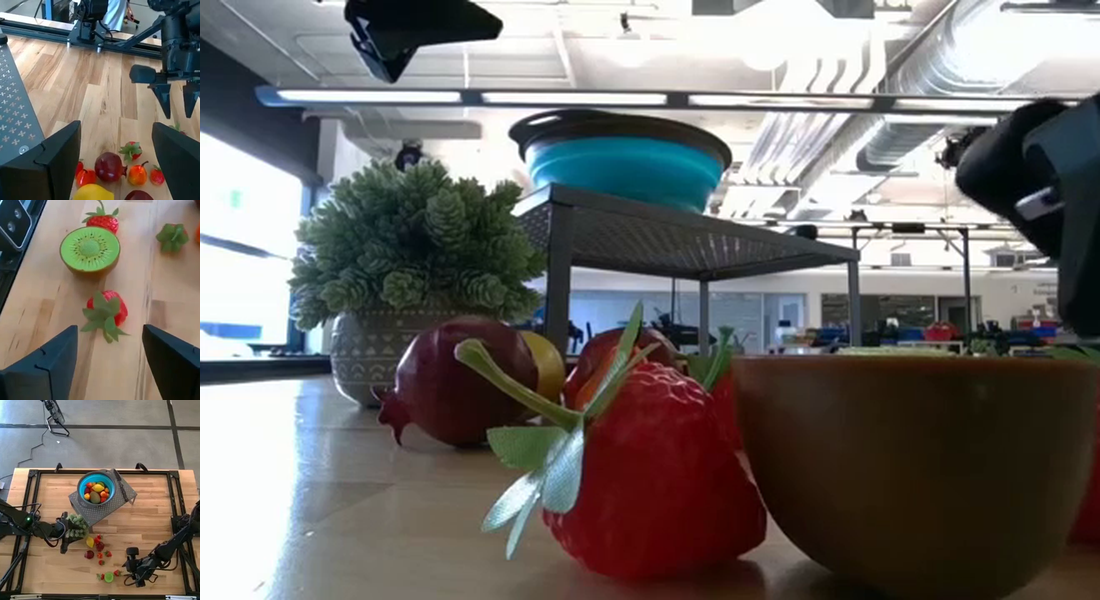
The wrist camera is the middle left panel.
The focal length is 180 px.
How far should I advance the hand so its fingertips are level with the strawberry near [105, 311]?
The strawberry near [105, 311] is 24 mm ahead.
